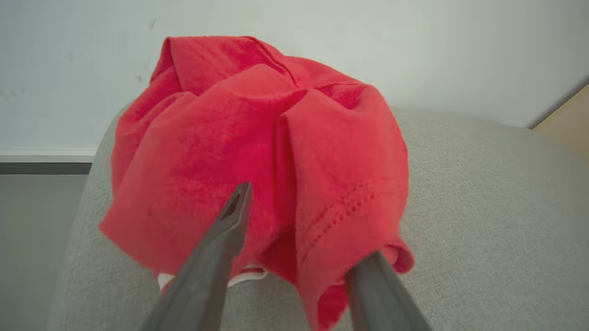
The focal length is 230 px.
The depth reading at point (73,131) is 40.6 cm.
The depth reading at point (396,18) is 36.0 cm.
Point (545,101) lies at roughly 57.6 cm from the camera.
